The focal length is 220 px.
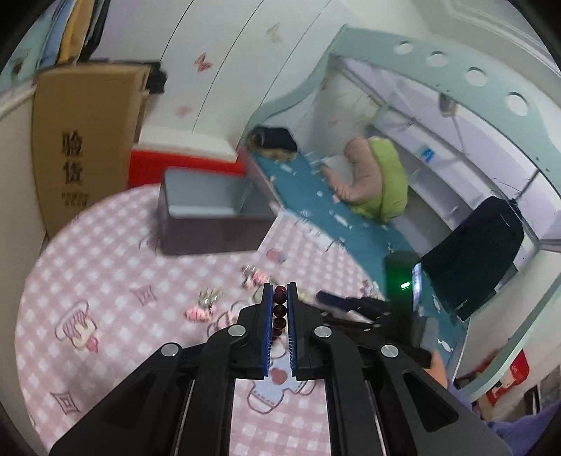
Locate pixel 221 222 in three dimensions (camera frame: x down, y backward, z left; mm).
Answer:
(-15, -241, 69)

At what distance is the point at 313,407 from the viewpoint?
0.182 m

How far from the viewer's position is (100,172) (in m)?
0.591

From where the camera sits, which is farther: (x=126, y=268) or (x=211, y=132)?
(x=211, y=132)

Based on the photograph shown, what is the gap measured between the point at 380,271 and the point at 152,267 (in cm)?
111.6

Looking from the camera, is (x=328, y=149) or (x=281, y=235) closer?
(x=281, y=235)

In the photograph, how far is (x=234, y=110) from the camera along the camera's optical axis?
1344mm

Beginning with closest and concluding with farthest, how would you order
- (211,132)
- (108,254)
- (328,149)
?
(108,254), (211,132), (328,149)

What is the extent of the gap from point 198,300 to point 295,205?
3.106 ft

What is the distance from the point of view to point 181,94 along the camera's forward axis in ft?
3.555

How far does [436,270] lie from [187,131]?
2.047 metres

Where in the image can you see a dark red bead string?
[279, 310]

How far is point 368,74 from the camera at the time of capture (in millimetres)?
1393

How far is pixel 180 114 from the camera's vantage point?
3.890 feet

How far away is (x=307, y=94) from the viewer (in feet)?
4.657

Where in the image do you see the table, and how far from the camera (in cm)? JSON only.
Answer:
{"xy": [105, 253], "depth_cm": 19.3}

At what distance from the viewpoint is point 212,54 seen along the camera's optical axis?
0.953 m

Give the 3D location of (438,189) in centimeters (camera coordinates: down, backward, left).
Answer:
(-37.0, -139.1, -126.2)

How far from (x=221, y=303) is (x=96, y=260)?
161 mm
